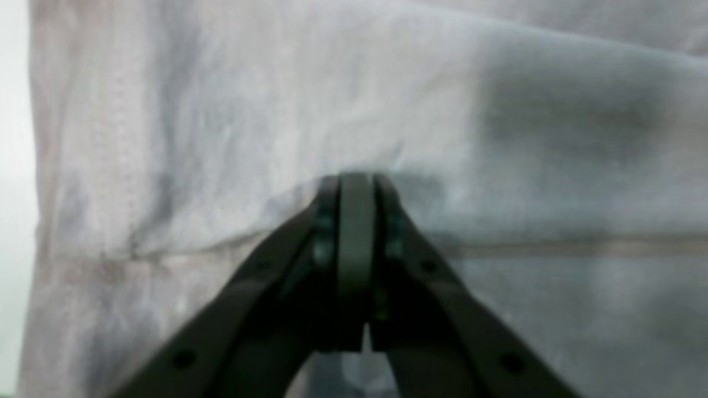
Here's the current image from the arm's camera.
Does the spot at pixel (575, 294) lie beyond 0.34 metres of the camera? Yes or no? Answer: no
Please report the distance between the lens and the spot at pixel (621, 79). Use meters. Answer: 0.135
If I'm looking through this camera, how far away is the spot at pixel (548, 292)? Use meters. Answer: 0.140
